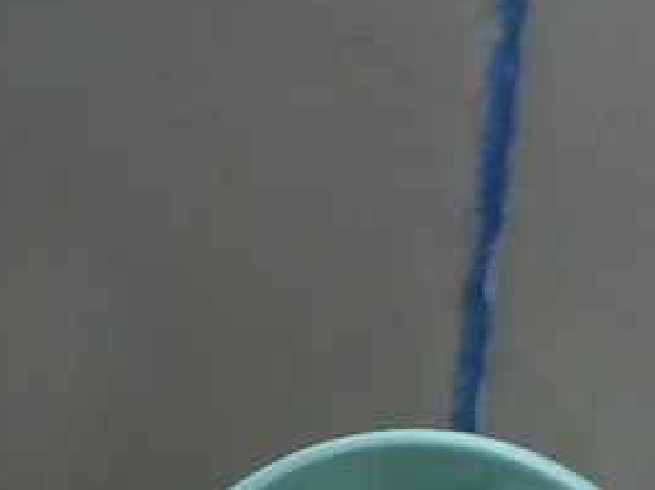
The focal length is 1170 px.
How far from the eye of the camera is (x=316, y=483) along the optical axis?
0.271 meters

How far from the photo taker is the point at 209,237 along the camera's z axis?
0.327 m

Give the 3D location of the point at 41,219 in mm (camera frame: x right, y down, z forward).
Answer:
(-78, -8, 336)

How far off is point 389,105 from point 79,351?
0.352 ft

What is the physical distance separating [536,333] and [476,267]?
24 mm

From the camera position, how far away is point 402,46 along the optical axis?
0.320m

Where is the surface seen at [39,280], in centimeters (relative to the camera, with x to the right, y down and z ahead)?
(-7.8, 0.9, 33.5)

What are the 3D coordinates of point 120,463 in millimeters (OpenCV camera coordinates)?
(-54, 58, 328)

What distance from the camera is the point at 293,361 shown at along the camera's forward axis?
321 mm

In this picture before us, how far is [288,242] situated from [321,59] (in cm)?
5.1

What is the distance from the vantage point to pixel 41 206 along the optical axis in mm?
336

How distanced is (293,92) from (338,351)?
72mm

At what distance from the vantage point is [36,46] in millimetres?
340

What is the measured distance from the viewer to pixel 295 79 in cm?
32.5

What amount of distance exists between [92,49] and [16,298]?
0.072m

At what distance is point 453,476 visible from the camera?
0.275m

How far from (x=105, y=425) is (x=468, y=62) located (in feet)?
0.454

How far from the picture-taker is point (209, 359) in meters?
0.325
